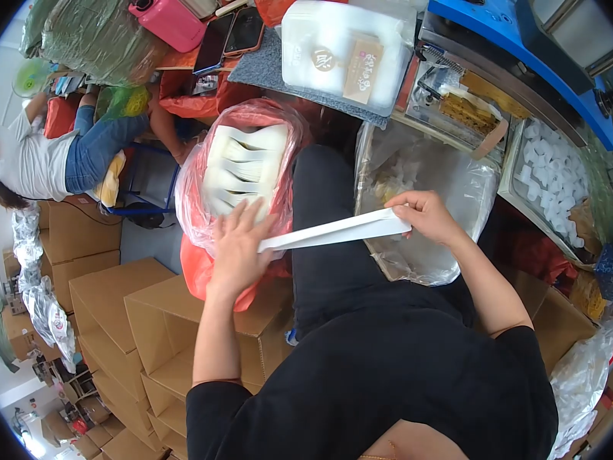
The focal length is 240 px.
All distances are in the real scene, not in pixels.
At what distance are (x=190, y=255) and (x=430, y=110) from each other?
22.75 inches

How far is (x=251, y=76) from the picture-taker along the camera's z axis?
13.74 inches

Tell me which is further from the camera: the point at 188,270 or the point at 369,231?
the point at 188,270

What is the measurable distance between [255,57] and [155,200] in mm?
1223

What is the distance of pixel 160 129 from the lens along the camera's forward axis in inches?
31.25

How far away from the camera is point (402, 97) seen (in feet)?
1.03

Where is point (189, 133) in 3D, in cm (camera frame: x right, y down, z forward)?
(-66.7, -54.3, 114.7)

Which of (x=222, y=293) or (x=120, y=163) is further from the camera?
(x=120, y=163)

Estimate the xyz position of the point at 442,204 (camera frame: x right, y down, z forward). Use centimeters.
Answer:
(20.3, -3.7, 31.0)

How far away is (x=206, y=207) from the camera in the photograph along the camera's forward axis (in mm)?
461

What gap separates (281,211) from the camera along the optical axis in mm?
528

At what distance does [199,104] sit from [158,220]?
2.424ft

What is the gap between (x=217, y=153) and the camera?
0.49m

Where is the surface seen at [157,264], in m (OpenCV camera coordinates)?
(-0.945, 0.224, 1.271)

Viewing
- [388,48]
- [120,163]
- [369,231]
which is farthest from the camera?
[120,163]

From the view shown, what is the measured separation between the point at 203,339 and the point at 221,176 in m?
0.34

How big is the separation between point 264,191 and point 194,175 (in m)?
0.17

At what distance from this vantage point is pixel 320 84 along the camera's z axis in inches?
12.61

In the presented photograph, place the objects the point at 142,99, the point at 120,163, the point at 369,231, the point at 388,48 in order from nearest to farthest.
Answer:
1. the point at 388,48
2. the point at 369,231
3. the point at 142,99
4. the point at 120,163

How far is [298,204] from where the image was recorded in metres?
0.43

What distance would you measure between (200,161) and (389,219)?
43.2cm

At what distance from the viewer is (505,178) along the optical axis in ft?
0.85

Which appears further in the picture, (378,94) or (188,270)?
(188,270)
